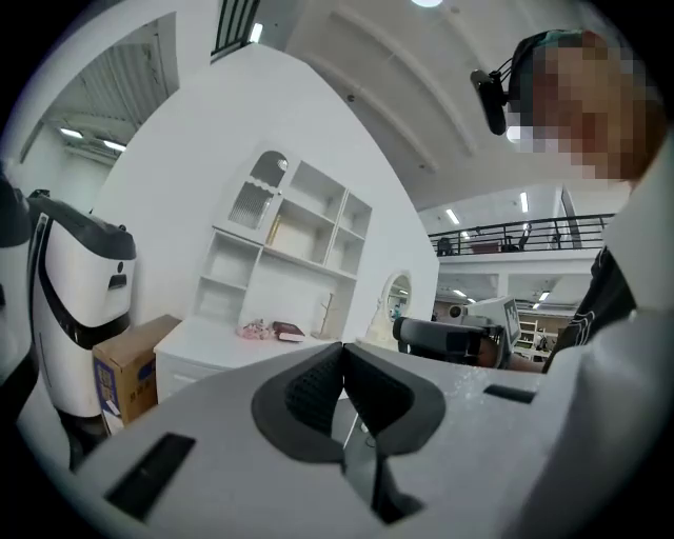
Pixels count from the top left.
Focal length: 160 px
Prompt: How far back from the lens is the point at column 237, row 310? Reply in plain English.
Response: Roughly 36.4 inches.

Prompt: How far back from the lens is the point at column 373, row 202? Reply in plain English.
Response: Roughly 63.7 inches.

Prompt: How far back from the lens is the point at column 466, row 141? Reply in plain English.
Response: Roughly 117.0 inches.

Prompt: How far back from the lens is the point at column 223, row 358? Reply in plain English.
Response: Roughly 18.6 inches.

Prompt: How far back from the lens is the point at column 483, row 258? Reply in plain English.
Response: Roughly 121.4 inches.

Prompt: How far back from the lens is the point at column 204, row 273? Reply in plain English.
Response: Roughly 28.3 inches.

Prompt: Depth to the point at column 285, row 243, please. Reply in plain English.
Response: It's 44.5 inches away.

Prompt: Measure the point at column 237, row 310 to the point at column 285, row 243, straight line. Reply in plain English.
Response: About 22.6 inches apart.

